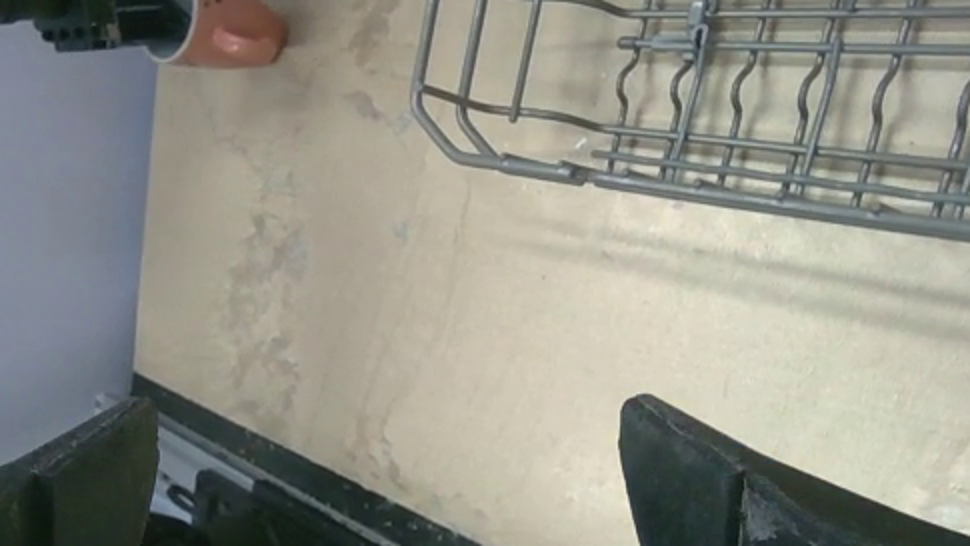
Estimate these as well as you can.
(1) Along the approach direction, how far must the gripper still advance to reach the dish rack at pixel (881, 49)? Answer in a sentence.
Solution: The remaining forward travel before the fingers are even with the dish rack at pixel (881, 49) is 20.8cm.
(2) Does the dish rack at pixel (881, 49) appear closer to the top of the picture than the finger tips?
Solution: Yes.
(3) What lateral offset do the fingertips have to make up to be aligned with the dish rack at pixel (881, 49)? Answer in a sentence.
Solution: In the left-right direction, the dish rack at pixel (881, 49) is displaced from the claw by 20.2cm right.
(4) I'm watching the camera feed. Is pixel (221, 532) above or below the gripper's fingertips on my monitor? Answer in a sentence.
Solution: Pixel (221, 532) appears below the gripper's fingertips in the shot.
